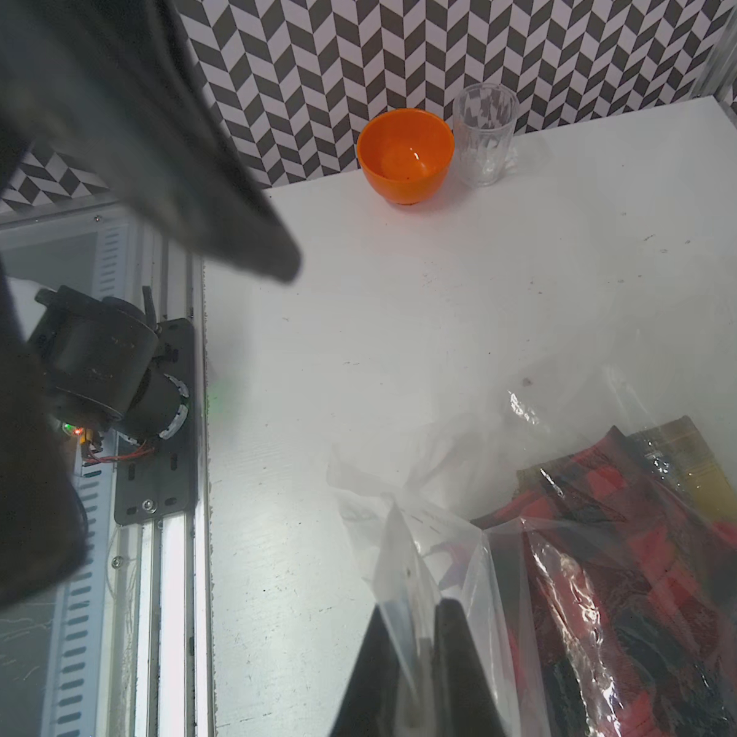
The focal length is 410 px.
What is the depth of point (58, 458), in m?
0.072
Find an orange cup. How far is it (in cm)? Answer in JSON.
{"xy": [407, 139], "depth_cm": 52.8}
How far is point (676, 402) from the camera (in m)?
0.408
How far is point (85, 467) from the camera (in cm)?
39.8
